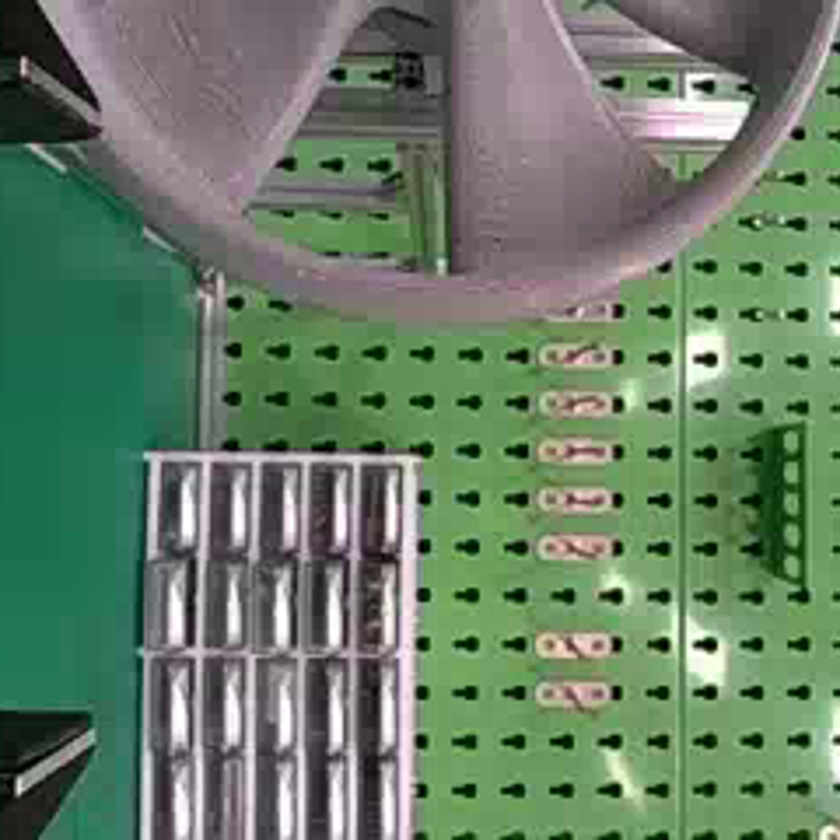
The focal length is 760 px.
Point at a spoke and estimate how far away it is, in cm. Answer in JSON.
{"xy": [554, 180], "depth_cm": 27.0}
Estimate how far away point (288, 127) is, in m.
0.27
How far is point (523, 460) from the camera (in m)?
0.80
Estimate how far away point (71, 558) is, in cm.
51.6
